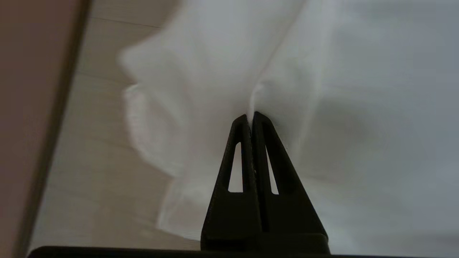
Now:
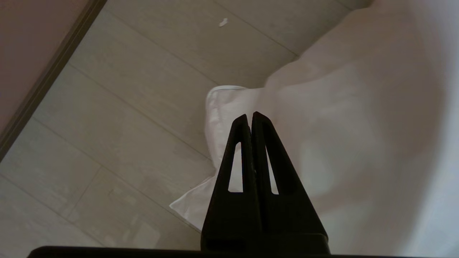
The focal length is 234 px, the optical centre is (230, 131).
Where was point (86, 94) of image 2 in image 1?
[79, 147]
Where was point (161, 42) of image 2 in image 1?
[125, 78]
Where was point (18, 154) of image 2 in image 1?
[41, 219]
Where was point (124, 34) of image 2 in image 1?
[93, 84]
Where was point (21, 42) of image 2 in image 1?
[9, 120]
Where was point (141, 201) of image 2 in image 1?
[153, 230]
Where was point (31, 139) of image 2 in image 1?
[48, 203]
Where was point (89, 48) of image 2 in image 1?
[69, 107]
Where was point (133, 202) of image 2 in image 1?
[146, 233]
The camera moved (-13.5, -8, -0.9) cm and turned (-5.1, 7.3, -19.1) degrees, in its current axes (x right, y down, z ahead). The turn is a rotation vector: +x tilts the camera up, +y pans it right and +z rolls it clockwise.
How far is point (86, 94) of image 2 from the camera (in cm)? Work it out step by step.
Same point in image 1: (79, 147)
Lens distortion: small
With the camera's turn undone = (79, 147) rotated by (5.1, -7.3, 19.1) degrees = (39, 66)
Disparity in x = 39 - 86 = -47 px
Pixels from centre = 39 - 230 = -191 px
Depth = (focal length * move right - pixels from centre * move ahead) / disparity = (234 * (-13.5) - (-191) * (-0.9)) / (-47) = (-3159 - 171.9) / (-47) = -3330.9 / (-47) = 70.9 cm
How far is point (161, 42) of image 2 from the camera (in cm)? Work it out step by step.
Same point in image 1: (125, 78)
Lens distortion: small
With the camera's turn undone = (125, 78) rotated by (5.1, -7.3, 19.1) degrees = (113, 12)
Disparity in x = 113 - 161 = -48 px
Pixels from centre = 113 - 230 = -117 px
Depth = (focal length * move right - pixels from centre * move ahead) / disparity = (234 * (-13.5) - (-117) * (-0.9)) / (-48) = (-3159 - 105.3) / (-48) = -3264.3 / (-48) = 68.0 cm
